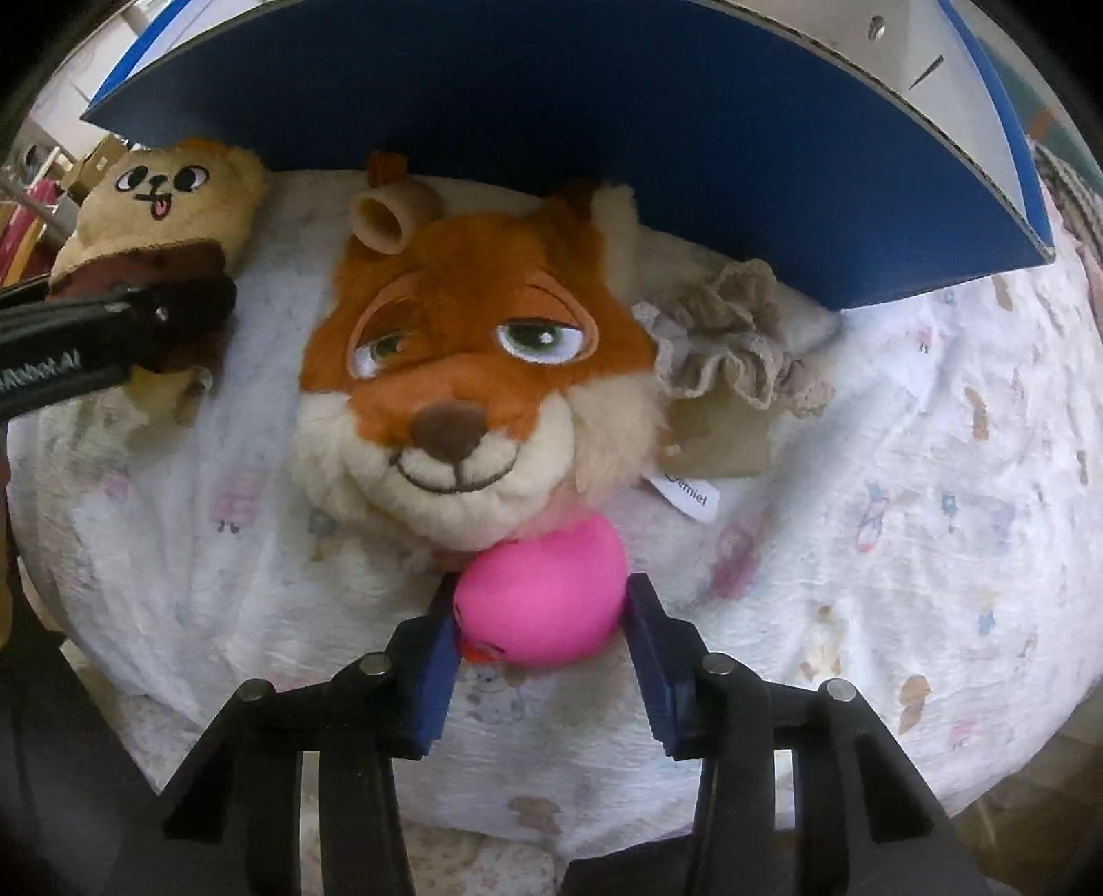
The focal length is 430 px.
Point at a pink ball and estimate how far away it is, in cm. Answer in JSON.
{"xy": [542, 602], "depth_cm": 9.7}
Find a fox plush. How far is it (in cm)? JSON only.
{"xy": [480, 396], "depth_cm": 8.0}
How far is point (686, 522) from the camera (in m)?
0.129
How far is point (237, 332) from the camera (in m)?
0.131
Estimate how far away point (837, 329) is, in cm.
13.7
